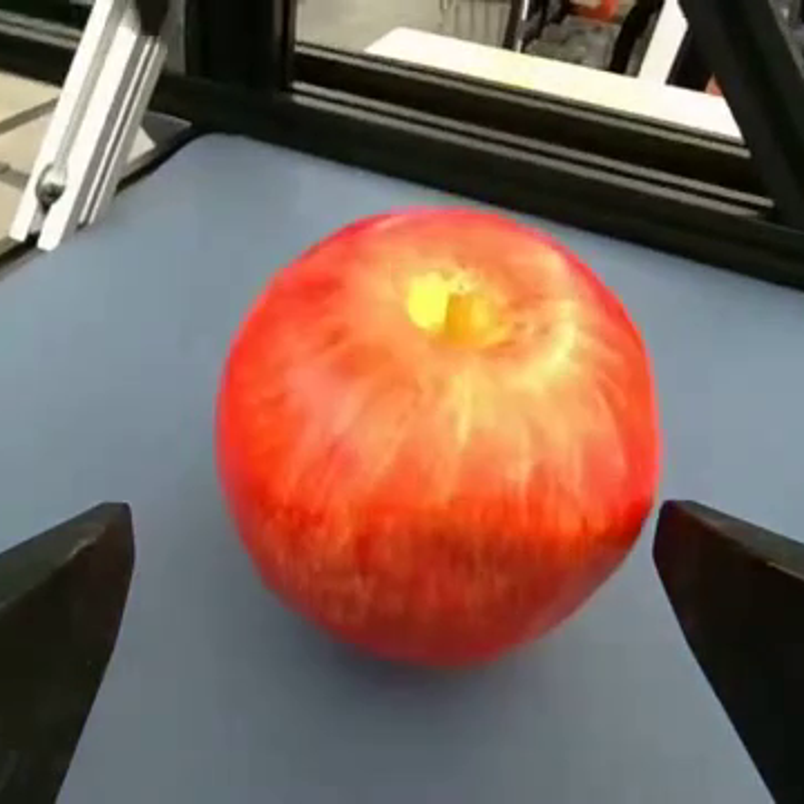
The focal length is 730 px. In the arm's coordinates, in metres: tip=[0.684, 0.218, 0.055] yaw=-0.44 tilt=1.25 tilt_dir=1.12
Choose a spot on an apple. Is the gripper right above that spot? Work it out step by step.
Apple: pixel (434, 425)
Going straight down, the gripper lands at: (391, 526)
Offset right in the image ≈ 0.003 m
Offset up in the image ≈ -0.004 m
Image right, in the arm's axes = (cos(yaw), sin(yaw)) = (cos(-0.44), sin(-0.44)) = (0.905, -0.426)
Image up, in the arm's axes = (-sin(yaw), cos(yaw)) = (0.426, 0.905)
Move = offset right × image right + offset up × image up = 0.003 × (0.905, -0.426) + (-0.004) × (0.426, 0.905) = (0.001, -0.005) m
Target = tip + move = (0.684, 0.218) + (0.001, -0.005) = (0.685, 0.213) m
Length of the move = √(0.001² + (-0.005)²) = 0.005 m
Lined up (within 0.02 m)? 0.005 < 0.02, so yes
